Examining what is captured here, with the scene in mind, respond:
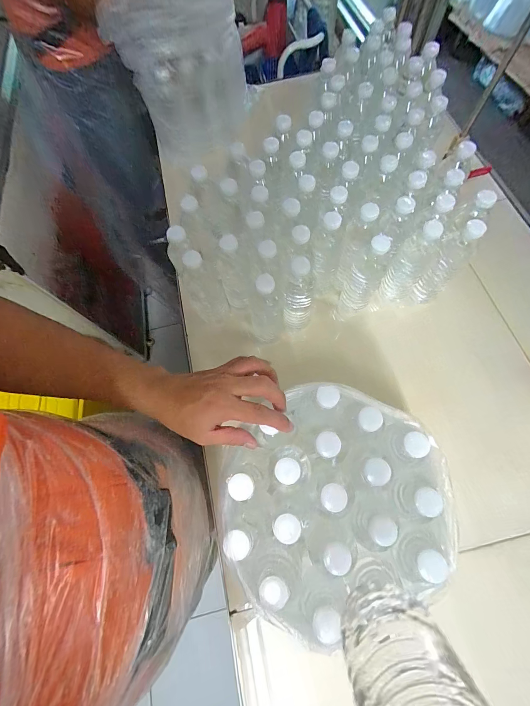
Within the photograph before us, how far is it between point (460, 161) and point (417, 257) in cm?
17.7

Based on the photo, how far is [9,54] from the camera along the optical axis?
67.8 cm

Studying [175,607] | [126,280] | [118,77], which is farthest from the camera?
[126,280]

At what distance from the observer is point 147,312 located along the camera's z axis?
1468 mm

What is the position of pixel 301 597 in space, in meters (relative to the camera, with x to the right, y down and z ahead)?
(0.037, 0.247, 0.285)

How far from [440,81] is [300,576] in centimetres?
86.1

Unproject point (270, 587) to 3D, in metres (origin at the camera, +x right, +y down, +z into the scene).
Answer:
(0.005, 0.227, 0.273)

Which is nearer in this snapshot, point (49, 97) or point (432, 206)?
point (432, 206)

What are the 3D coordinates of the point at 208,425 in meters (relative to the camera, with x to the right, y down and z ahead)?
(-0.060, 0.078, 0.303)

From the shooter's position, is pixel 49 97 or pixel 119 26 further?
pixel 49 97

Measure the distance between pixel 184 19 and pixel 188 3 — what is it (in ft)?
0.082

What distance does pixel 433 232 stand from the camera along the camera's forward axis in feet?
1.358

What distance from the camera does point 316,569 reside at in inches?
11.84

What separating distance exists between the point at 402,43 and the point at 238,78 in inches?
14.15

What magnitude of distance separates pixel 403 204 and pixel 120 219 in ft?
3.768

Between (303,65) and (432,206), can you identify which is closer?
(432,206)

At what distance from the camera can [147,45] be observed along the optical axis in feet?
1.847

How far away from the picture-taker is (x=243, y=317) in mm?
562

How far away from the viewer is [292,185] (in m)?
0.542

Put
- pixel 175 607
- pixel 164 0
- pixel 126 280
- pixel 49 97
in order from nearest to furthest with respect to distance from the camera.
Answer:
pixel 175 607 < pixel 164 0 < pixel 49 97 < pixel 126 280

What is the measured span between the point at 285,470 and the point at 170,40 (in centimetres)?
81.2

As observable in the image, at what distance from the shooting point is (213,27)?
574mm

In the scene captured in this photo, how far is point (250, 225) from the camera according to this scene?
0.439 m
